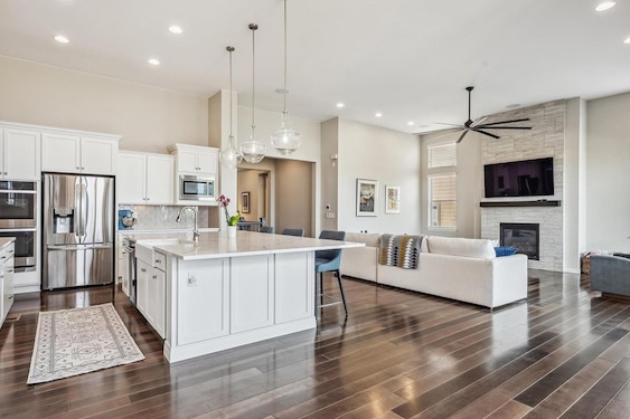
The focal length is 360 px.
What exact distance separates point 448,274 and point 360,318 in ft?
5.15

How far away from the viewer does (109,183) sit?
5547 mm

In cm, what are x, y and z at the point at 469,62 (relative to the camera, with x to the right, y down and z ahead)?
(229, -220, 550)

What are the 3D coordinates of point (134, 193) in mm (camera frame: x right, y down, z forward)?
(-2996, -259, 5939)

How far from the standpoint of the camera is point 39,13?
406cm

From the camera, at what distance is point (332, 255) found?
14.2 ft

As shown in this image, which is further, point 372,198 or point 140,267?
point 372,198

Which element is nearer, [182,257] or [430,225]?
[182,257]

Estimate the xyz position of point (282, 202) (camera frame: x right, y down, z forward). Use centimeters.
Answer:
(-92, -19, 1023)

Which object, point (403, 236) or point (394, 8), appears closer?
point (394, 8)

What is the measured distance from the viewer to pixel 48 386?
95.9 inches

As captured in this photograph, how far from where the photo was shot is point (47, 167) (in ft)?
16.6

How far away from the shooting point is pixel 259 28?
175 inches

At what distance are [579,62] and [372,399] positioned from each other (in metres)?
5.89

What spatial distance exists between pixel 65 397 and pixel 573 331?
4483mm

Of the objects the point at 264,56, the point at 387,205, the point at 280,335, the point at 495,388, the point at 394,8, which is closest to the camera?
the point at 495,388

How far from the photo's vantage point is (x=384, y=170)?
31.6ft

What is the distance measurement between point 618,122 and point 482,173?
8.54 ft

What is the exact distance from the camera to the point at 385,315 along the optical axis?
4184 millimetres

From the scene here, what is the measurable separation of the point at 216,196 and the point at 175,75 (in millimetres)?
2150

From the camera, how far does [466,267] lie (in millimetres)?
4718

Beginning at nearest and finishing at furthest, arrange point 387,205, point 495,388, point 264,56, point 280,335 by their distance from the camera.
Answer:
point 495,388 < point 280,335 < point 264,56 < point 387,205

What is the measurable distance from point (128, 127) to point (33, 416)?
515 cm
